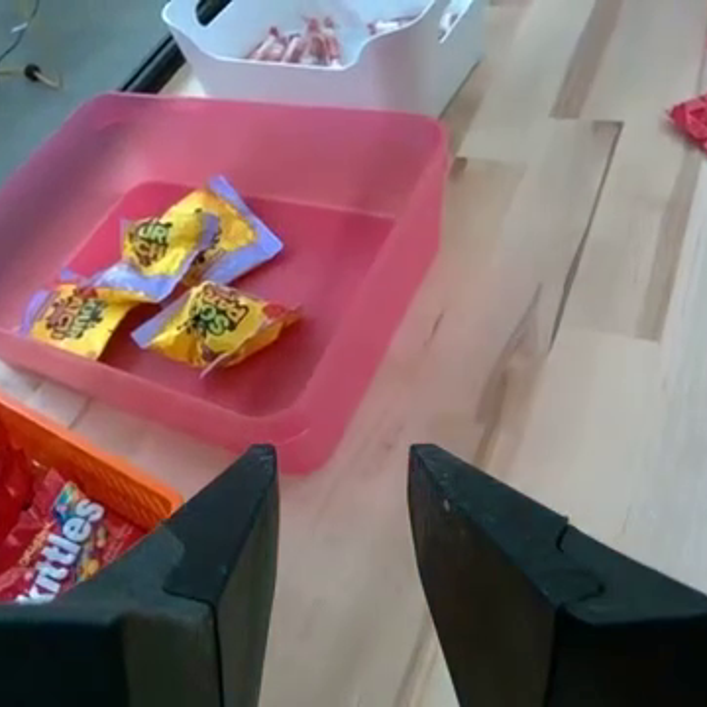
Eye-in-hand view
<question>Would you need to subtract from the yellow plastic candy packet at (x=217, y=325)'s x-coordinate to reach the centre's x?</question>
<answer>no</answer>
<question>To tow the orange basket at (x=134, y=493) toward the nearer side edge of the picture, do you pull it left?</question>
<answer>yes</answer>
